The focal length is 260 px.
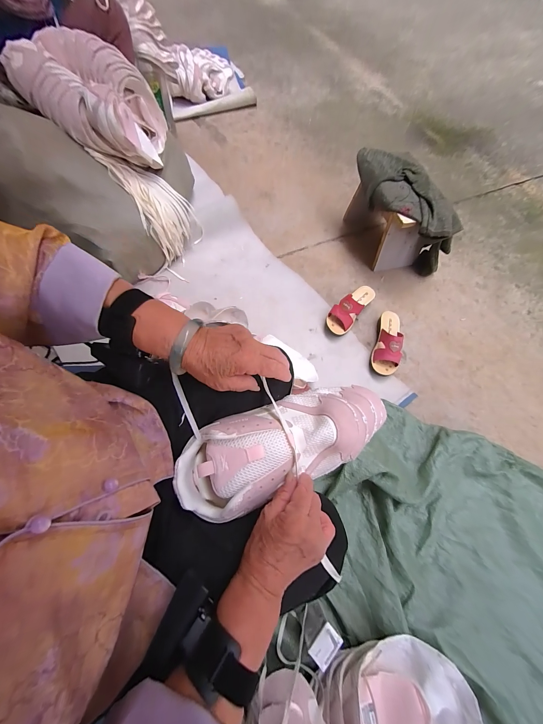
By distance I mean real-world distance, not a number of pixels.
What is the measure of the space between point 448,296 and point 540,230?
620mm

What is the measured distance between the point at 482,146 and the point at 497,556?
5.934 ft

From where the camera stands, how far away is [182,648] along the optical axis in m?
0.24

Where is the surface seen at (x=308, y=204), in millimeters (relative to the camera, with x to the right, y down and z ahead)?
(156, -662, 1072)

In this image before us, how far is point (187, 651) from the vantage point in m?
0.23

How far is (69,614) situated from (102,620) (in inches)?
1.35

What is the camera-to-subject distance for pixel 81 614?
0.20m

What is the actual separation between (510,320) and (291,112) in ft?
4.66

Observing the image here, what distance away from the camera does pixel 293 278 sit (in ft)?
3.05

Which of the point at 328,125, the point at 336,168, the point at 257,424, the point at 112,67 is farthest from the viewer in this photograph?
the point at 328,125

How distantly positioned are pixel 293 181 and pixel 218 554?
4.205 feet

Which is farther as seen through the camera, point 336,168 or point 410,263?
point 336,168

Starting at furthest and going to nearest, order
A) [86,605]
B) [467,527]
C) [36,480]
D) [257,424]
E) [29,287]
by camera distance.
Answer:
[467,527] > [257,424] > [29,287] > [86,605] > [36,480]

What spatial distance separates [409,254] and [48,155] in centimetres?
113.6

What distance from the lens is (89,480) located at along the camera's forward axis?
0.660 feet

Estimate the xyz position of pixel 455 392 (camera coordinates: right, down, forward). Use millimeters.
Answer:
(567, 90, 810)

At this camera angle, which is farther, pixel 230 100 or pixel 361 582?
pixel 230 100

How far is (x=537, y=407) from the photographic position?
78.7cm

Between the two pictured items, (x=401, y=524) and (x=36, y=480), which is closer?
(x=36, y=480)

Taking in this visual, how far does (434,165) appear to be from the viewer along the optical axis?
1225 mm

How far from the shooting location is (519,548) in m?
0.65

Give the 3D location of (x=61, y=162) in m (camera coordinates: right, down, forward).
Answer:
(-0.565, -0.541, 0.695)

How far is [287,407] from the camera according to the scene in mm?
375
